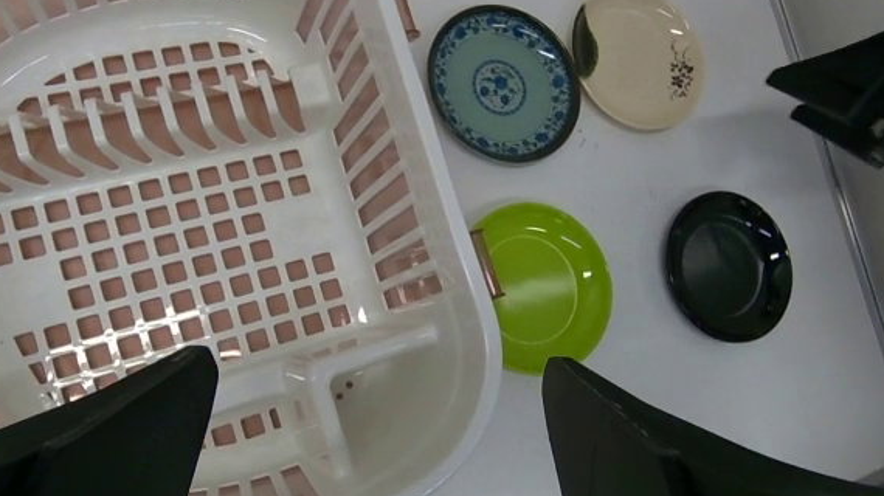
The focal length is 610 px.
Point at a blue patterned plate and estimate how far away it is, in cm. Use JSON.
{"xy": [501, 73], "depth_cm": 56.1}
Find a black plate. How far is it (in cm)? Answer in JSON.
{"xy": [729, 267], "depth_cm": 59.6}
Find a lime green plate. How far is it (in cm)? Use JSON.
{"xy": [549, 265], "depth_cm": 54.3}
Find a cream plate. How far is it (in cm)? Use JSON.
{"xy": [636, 48], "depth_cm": 61.0}
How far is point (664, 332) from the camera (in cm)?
57.3
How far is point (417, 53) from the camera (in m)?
0.543
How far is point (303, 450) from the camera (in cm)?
43.4
